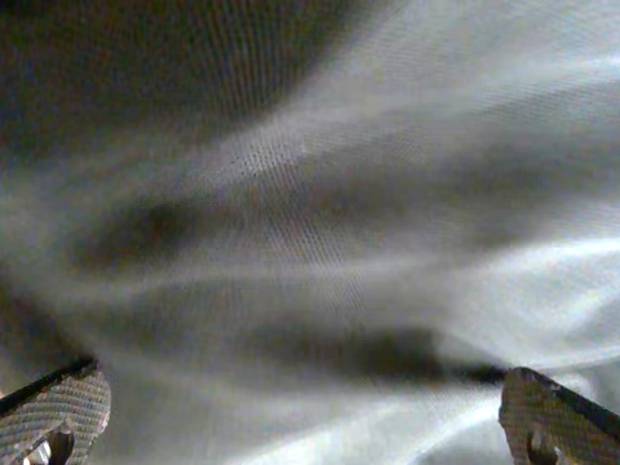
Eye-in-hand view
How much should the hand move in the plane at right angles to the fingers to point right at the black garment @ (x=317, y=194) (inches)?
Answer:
right: 0.1 / up: 1.5
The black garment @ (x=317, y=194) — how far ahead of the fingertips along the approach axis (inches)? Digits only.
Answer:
0.8
